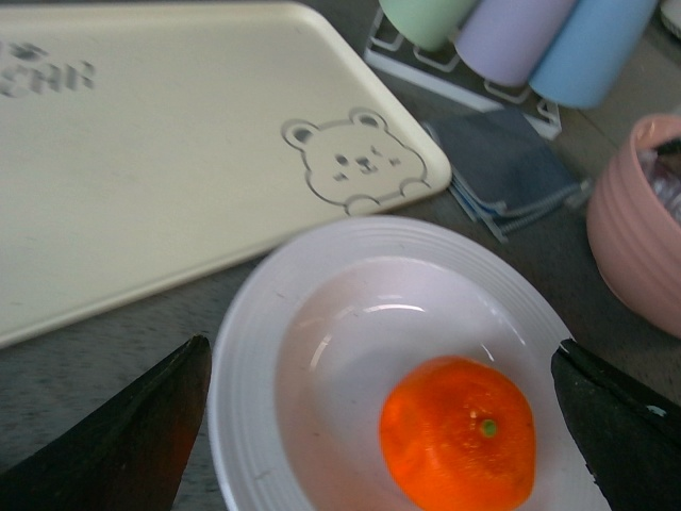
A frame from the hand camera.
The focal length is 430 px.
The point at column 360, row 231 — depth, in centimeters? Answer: Somewhere near 26.3cm.
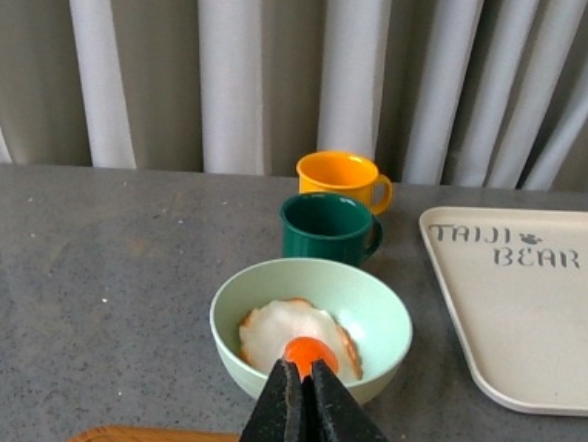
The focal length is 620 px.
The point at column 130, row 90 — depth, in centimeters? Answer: Somewhere near 64.1cm.
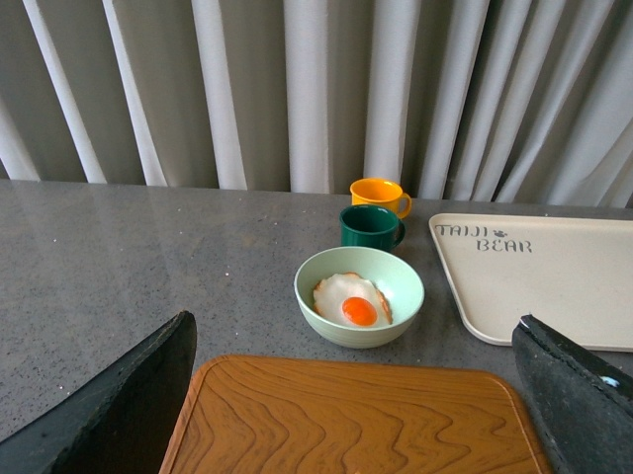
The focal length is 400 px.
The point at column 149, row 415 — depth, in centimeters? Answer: Somewhere near 7.8cm.
